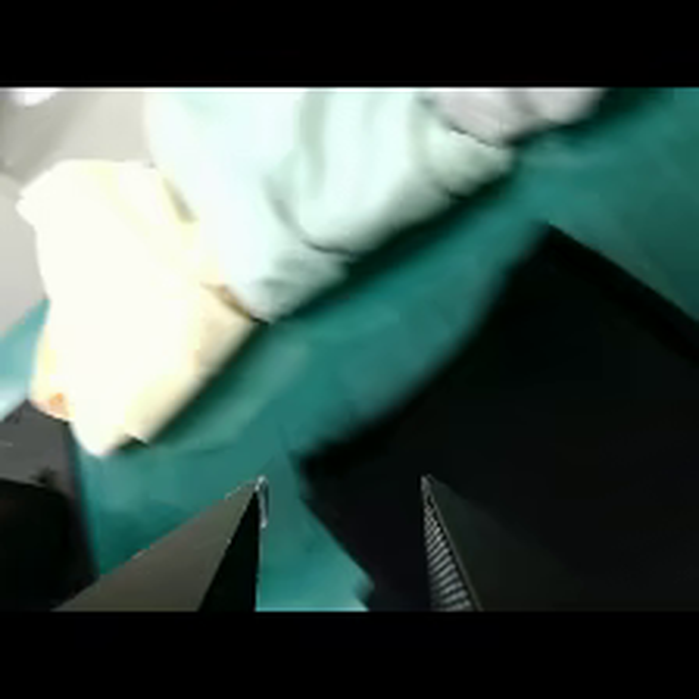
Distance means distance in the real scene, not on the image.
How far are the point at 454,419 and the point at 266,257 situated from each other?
0.143 metres

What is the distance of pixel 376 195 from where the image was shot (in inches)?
14.82

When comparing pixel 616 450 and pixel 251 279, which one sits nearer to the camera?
pixel 616 450

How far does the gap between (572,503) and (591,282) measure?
0.103 meters

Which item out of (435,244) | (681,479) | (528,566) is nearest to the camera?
(528,566)

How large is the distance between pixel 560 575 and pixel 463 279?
27.2 centimetres

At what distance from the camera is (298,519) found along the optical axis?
0.393 meters

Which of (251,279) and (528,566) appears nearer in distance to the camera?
(528,566)

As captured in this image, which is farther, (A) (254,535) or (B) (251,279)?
(B) (251,279)

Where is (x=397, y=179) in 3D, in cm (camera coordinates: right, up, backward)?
(4.9, 10.8, -37.0)

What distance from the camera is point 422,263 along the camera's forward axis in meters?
0.391

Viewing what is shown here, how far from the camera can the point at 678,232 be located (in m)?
0.313

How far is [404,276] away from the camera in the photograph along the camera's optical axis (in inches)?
15.61

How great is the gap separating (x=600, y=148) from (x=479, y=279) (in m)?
0.083

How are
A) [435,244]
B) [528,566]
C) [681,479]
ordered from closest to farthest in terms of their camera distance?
[528,566], [681,479], [435,244]

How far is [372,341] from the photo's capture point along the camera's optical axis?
0.397 meters

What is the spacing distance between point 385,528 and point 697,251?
0.187 m

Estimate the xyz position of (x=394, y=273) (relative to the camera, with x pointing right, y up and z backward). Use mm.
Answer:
(51, 65, -401)

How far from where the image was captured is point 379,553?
1.159 feet

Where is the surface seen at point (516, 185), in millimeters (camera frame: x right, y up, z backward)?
(110, 105, -369)

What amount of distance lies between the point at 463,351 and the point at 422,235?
3.02 inches

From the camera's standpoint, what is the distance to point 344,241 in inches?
15.43

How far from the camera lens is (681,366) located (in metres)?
0.294
